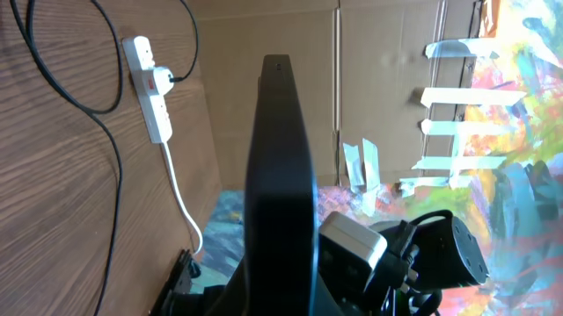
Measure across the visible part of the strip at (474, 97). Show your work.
Real span ~ 34.7 cm
Endpoints: (421, 97), (522, 97)
Span in the image = 522 - 421 = 101 px
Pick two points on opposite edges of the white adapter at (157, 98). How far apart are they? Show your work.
Real span ~ 20.2 cm
Endpoints: (140, 36), (169, 137)
Span in the image = sqrt((169 - 140)**2 + (137 - 36)**2) = 105 px
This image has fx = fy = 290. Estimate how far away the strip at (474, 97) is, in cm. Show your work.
Depth = focal length * real span / span in the image = 290 * 34.7 / 101 = 99.6 cm
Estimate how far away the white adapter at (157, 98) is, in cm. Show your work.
Depth = focal length * real span / span in the image = 290 * 20.2 / 105 = 55.8 cm
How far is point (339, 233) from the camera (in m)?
0.186
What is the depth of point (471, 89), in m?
0.926
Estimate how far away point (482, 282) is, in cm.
22.6
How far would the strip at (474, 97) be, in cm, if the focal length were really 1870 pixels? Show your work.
Depth = focal length * real span / span in the image = 1870 * 34.7 / 101 = 642.5 cm
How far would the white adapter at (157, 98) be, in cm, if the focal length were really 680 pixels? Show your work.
Depth = focal length * real span / span in the image = 680 * 20.2 / 105 = 130.8 cm
